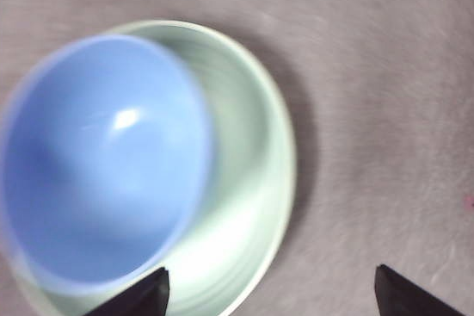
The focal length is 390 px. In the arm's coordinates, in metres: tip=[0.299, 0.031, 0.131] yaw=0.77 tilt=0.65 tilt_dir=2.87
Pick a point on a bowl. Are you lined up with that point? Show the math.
Bowl: at (106, 154)
Spot straight below the gripper: (336, 269)
Offset right in the picture ≈ -0.152 m
Offset up in the picture ≈ 0.073 m
Picture right, in the arm's axes = (cos(yaw), sin(yaw)) = (cos(0.77), sin(0.77)) = (0.718, 0.696)
Picture up, in the arm's axes = (-sin(yaw), cos(yaw)) = (-0.696, 0.718)
Move = offset right × picture right + offset up × picture up = -0.152 × (0.718, 0.696) + 0.073 × (-0.696, 0.718) = (-0.160, -0.053) m
New position = tip + move = (0.299, 0.031) + (-0.160, -0.053) = (0.139, -0.022) m
Distance to move = √((-0.160)² + (-0.053)²) = 0.169 m
Lined up (within 0.02 m)? 0.169 ≥ 0.02, so no
